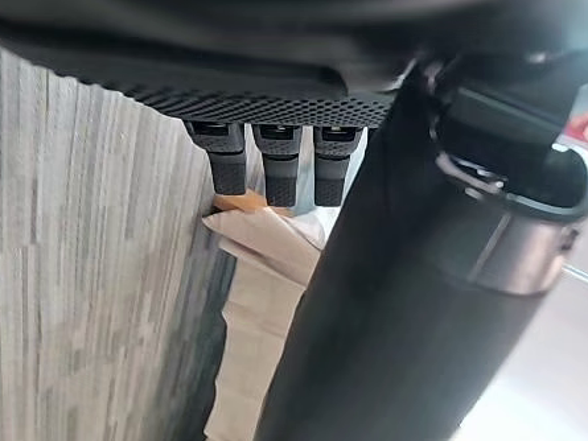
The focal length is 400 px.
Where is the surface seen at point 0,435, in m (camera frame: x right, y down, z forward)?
(-0.650, 0.476, 0.970)

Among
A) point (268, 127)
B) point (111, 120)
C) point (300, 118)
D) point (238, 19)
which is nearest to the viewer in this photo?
point (238, 19)

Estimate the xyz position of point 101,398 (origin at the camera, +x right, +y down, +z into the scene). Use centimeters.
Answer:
(-54.7, 50.5, 122.5)

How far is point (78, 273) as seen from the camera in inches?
36.60

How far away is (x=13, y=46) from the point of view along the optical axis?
6.2cm

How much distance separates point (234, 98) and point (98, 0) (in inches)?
1.51

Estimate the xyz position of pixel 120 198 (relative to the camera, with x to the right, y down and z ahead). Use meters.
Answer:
(-0.382, -0.050, 0.925)

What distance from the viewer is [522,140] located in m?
0.06

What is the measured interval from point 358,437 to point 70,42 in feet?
0.26

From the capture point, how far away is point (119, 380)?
4.146ft

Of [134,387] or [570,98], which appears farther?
[134,387]

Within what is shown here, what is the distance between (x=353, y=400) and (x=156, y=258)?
1135 millimetres

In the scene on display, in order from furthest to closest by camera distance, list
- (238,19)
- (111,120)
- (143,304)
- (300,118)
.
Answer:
(143,304) → (111,120) → (300,118) → (238,19)

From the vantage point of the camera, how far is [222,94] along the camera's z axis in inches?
3.28

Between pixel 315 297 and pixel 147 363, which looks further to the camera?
pixel 147 363

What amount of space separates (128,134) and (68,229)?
22.6 centimetres

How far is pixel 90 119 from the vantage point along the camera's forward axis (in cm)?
77.5

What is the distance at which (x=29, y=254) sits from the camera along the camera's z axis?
0.81 m

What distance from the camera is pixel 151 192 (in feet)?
3.26

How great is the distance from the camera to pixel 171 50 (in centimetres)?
6.0

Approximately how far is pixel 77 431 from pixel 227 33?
143.0 cm

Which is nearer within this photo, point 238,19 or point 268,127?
point 238,19

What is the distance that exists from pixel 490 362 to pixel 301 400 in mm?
34
